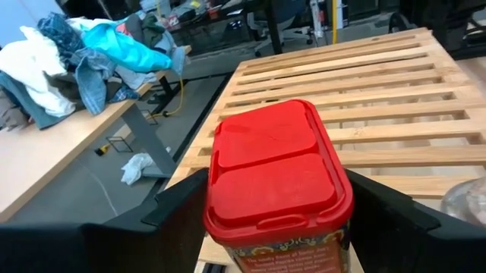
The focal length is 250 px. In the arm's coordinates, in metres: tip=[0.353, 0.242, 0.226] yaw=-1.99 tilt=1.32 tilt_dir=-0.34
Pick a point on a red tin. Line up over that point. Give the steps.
Red tin: at (277, 164)
Spot straight below the gripper: (267, 182)
Error right in the image: about 0.008 m
Error up in the image: about -0.011 m, ignoring height (the point only appears above the landing spot because of the viewpoint)
Image right, in the arm's axes = (cos(yaw), sin(yaw)) = (cos(-1.99), sin(-1.99)) = (-0.407, -0.913)
Image up, in the arm's axes = (-sin(yaw), cos(yaw)) = (0.913, -0.407)
Move = error right * image right + error up * image up = 0.008 * (-0.407, -0.913) + (-0.011) * (0.913, -0.407) = (-0.013, -0.003) m
New position = tip + move = (0.353, 0.242) + (-0.013, -0.003) = (0.340, 0.239) m
Length of the move = sqrt((-0.013)^2 + (-0.003)^2) = 0.013 m
Already lined up (within 0.02 m)? 0.013 < 0.02, so yes
